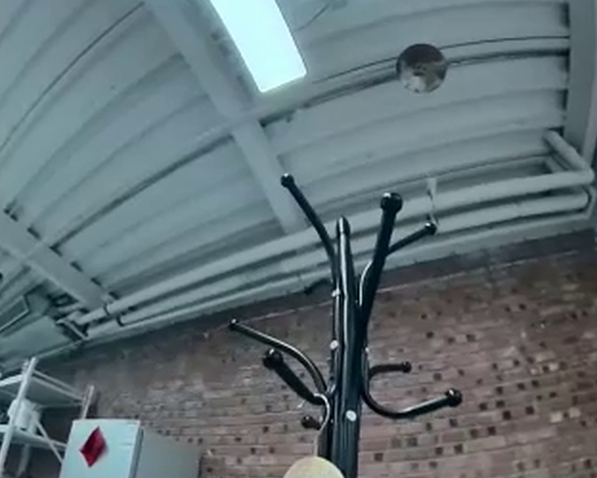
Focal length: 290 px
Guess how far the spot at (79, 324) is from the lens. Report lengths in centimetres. 202.8 cm, roughly.
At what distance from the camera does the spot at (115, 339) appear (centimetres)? Estimated at 215.7 cm.
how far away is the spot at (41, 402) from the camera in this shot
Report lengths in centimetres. Somewhere near 167.6 cm.
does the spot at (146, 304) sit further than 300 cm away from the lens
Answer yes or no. No.
